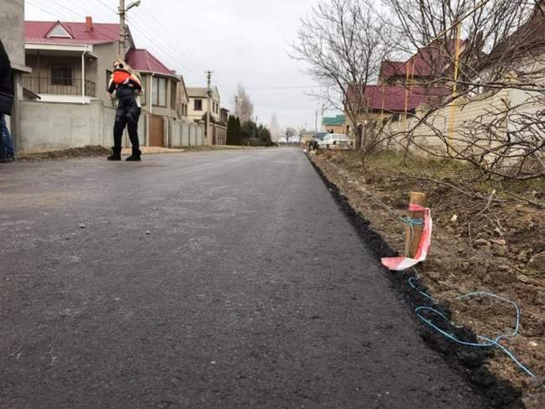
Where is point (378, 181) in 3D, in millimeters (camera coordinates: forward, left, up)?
(9852, -2211, 481)

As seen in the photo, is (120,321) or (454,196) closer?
(120,321)

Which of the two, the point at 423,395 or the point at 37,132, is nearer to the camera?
the point at 423,395

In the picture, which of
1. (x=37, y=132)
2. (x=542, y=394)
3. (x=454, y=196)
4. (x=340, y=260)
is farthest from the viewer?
(x=37, y=132)

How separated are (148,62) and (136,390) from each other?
1635 inches

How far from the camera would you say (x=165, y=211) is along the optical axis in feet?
18.4

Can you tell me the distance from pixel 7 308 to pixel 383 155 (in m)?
15.4

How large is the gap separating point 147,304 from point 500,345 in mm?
1868

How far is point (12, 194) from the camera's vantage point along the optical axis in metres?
6.37

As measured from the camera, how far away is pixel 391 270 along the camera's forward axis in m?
3.58

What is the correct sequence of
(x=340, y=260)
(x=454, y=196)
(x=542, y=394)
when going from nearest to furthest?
(x=542, y=394) < (x=340, y=260) < (x=454, y=196)

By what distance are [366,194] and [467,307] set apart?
5.16m

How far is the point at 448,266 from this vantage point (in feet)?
12.0

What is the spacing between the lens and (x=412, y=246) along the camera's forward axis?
371cm

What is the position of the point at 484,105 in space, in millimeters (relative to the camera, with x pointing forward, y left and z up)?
(11562, -5179, 2431)

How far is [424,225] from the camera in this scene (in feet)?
11.8

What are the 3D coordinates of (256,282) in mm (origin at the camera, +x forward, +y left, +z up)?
(3170, 104, -526)

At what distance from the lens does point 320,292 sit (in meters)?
3.03

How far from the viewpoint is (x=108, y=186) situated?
763 centimetres

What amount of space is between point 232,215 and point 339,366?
363cm

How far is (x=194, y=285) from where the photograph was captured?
3068 millimetres

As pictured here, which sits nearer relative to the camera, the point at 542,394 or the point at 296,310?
the point at 542,394

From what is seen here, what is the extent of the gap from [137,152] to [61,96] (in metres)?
20.2
